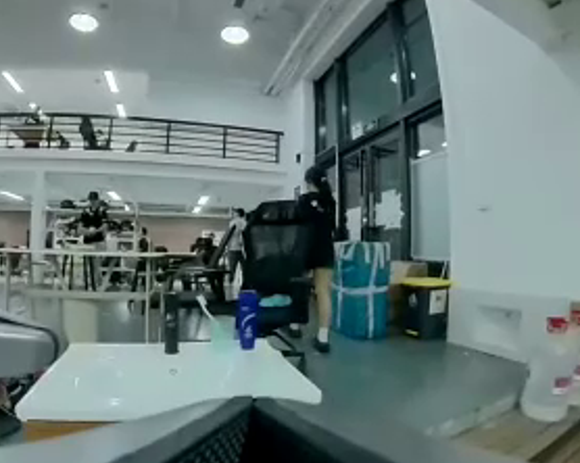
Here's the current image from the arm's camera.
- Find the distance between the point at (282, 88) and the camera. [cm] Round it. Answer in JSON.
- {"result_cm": 668}
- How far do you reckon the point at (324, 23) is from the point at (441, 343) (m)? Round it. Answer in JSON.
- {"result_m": 5.05}
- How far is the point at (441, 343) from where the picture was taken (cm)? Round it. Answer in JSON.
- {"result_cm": 255}
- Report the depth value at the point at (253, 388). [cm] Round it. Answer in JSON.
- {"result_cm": 63}
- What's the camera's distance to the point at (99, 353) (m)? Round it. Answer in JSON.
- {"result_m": 0.73}
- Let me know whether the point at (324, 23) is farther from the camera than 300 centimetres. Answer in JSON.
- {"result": true}
